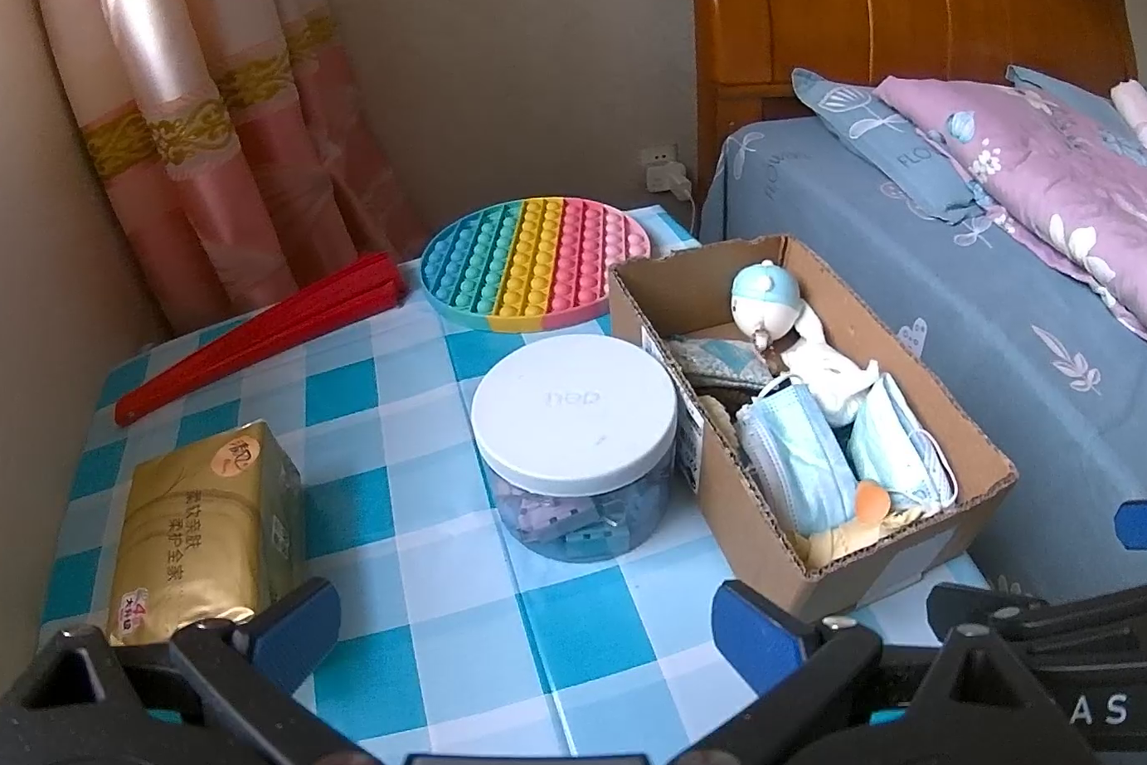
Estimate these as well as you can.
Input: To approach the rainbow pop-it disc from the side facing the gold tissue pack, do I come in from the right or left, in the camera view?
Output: Left.
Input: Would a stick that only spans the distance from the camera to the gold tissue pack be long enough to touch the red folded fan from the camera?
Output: No.
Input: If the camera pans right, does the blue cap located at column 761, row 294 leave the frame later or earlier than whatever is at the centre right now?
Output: Later.
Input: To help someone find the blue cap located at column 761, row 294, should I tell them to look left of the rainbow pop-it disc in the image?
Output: No.
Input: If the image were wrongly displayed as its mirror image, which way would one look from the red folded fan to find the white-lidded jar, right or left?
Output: Left.
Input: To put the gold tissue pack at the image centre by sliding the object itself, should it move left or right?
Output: Right.
